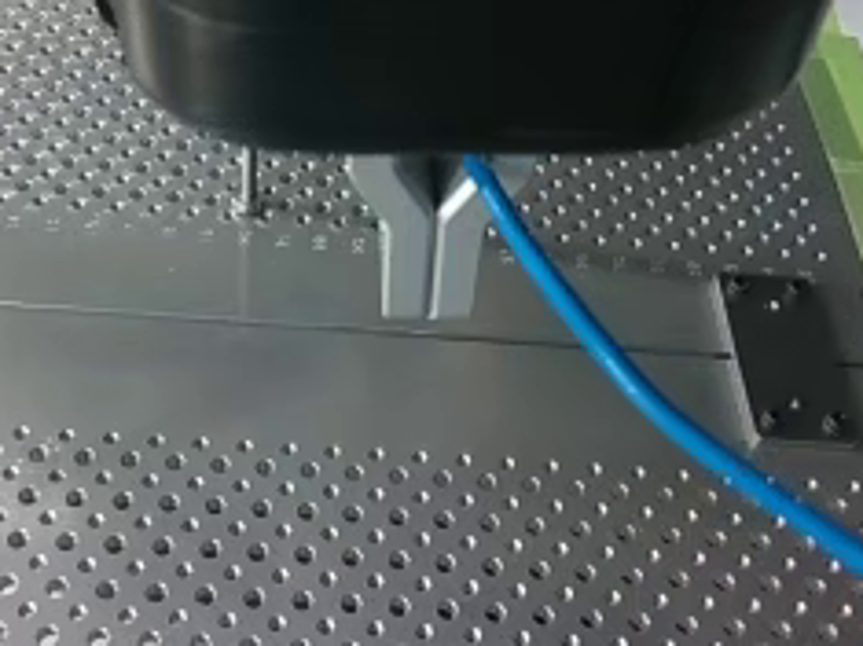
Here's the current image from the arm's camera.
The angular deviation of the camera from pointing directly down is 37°.
